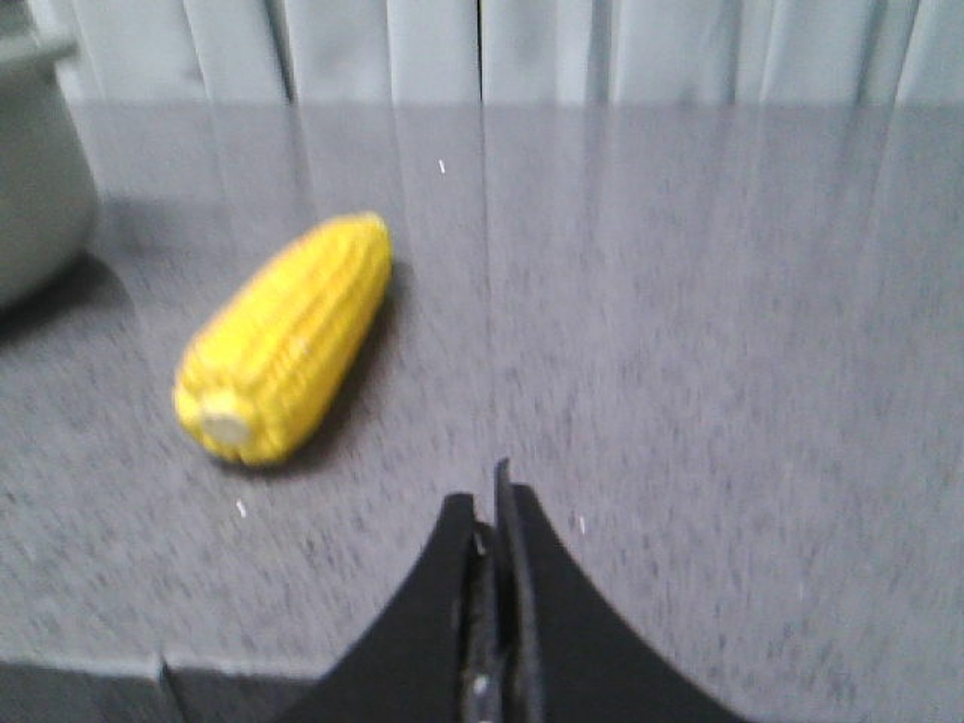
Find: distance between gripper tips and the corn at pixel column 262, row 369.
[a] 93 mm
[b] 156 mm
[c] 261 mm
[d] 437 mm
b
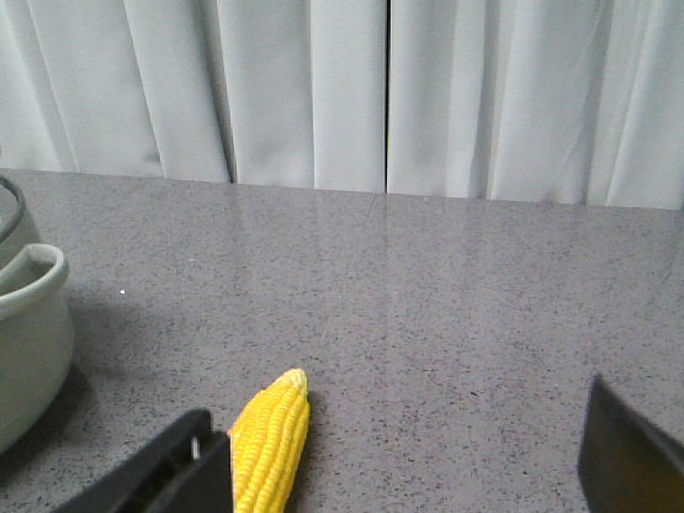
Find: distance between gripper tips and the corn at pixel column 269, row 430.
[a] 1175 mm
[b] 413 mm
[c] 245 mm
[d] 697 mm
c
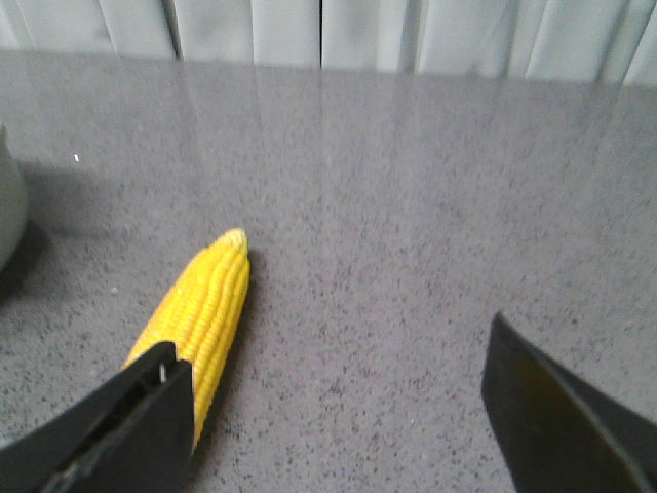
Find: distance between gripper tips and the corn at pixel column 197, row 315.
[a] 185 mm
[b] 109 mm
a
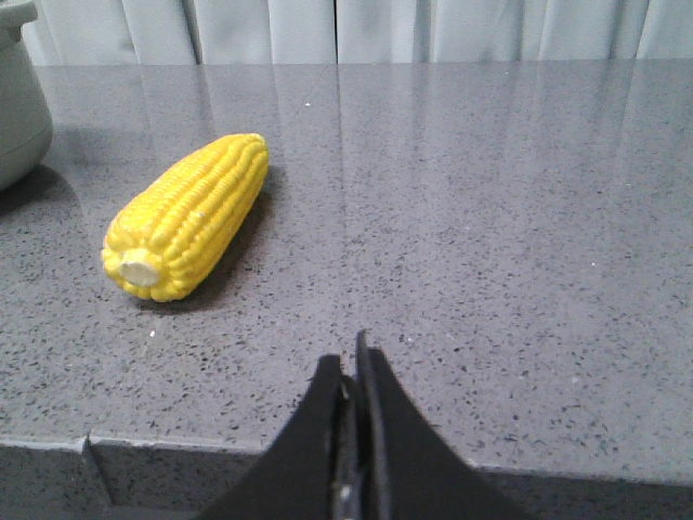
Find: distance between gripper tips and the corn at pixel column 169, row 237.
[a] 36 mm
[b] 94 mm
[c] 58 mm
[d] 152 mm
d
